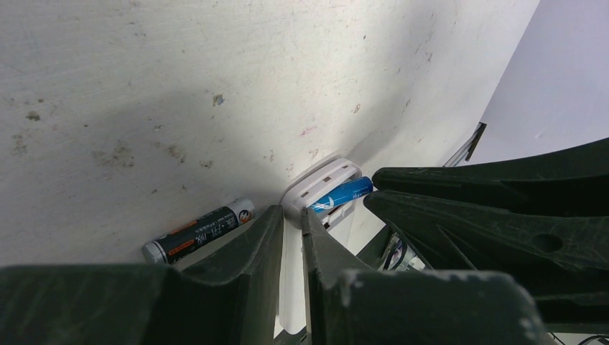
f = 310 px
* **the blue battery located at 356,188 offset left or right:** 3.4 cm to the right
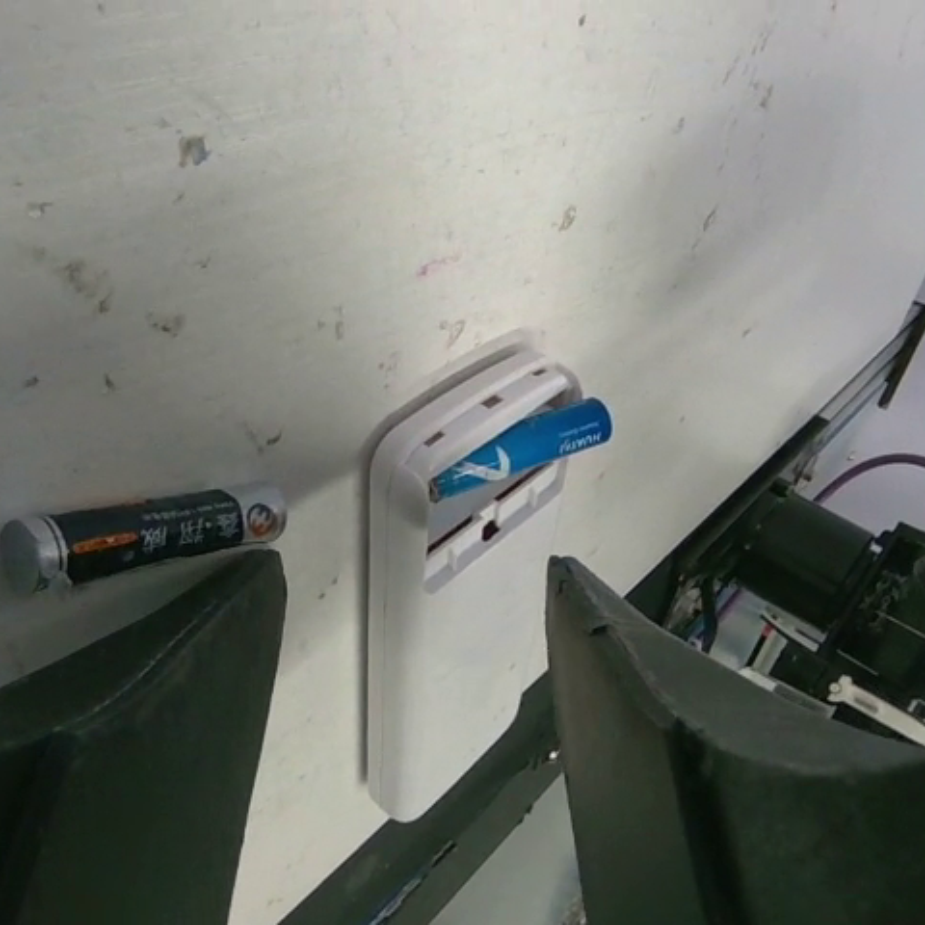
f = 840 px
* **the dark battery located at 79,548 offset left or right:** 4.1 cm to the left
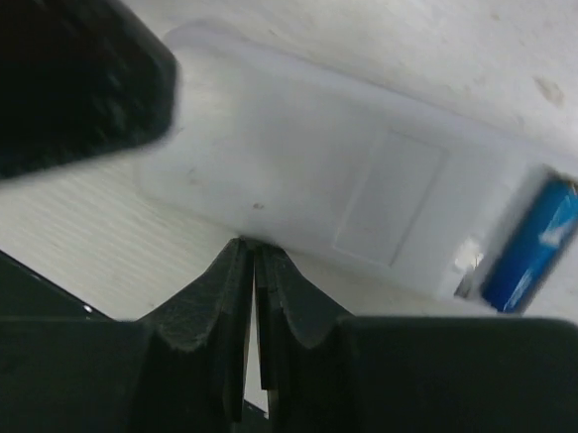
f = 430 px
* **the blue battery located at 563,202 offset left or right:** 9.0 cm to the right
